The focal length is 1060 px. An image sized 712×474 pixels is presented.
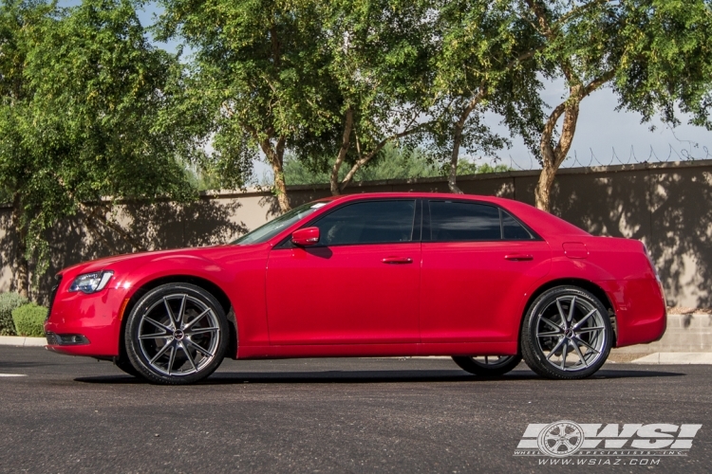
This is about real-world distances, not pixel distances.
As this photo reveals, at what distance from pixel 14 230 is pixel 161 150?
7838mm

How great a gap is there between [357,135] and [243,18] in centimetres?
338

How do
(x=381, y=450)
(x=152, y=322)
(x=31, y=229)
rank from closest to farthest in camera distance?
1. (x=381, y=450)
2. (x=152, y=322)
3. (x=31, y=229)

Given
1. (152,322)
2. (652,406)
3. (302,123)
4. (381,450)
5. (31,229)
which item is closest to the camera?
(381,450)

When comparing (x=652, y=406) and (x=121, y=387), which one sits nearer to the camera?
(x=652, y=406)

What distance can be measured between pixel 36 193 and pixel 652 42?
547 inches

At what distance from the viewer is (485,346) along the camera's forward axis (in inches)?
342

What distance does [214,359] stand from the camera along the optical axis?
814 cm

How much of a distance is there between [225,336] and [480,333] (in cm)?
209

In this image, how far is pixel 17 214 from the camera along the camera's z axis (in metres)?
27.5

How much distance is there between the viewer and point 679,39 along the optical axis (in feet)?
55.2

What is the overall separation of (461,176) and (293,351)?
1370cm

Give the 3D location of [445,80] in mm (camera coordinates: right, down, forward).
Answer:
(1515, -2654, 17875)

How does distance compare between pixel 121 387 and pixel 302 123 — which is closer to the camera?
pixel 121 387

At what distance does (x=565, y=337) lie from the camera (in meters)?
8.76

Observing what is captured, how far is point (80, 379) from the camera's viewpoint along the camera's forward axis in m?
9.33

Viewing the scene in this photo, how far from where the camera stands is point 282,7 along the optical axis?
19.6 meters

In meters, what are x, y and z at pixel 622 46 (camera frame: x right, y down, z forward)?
(4.55, -3.25, 18.09)

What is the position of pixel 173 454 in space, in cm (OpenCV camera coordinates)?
(-85, 101, 492)

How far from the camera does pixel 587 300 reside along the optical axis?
880 centimetres

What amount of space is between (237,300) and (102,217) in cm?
1759

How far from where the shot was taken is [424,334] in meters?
8.57

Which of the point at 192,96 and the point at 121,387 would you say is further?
the point at 192,96
